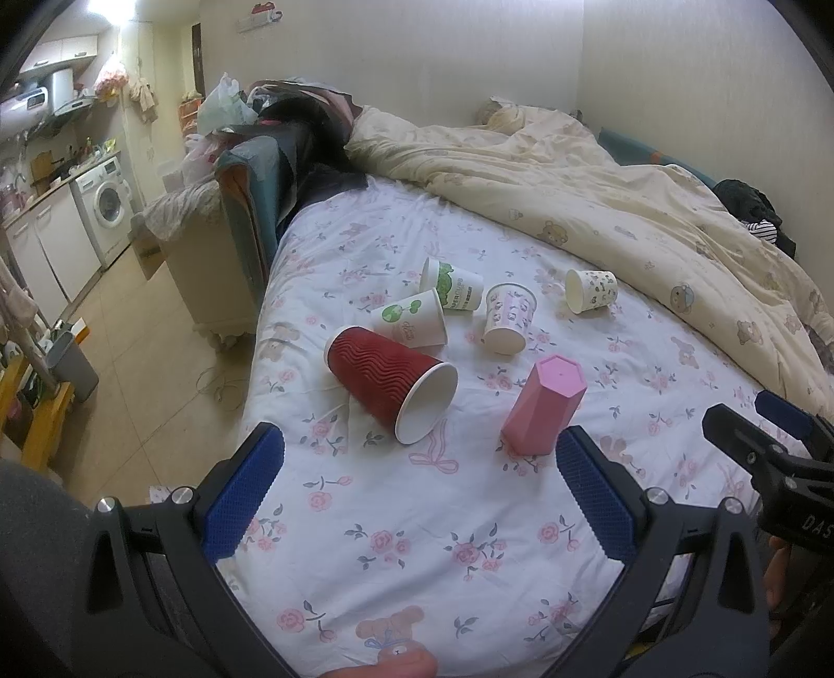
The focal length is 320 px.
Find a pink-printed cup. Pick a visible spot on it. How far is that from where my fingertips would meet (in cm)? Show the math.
Where the fingertips would meet: at (418, 418), depth: about 13.1 cm
Pink-printed cup: at (509, 318), depth: about 37.0 cm
Forward = object depth - fingertip depth = 37.0 - 13.1 = 23.9 cm
Right of the fingertips: about 10.7 cm
Down from the fingertips: about -5.3 cm
Total distance = sqrt(forward^2 + right^2 + down^2) = sqrt(23.9^2 + 10.7^2 + (-5.3)^2) = 26.7 cm
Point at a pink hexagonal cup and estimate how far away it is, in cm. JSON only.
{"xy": [545, 410], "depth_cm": 26.1}
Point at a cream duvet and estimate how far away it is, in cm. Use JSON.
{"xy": [600, 198], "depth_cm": 70.8}
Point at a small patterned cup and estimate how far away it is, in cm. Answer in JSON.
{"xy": [592, 290], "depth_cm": 42.6}
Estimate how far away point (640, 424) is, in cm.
31.4
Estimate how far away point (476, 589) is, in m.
0.192
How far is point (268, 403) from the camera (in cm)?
31.2
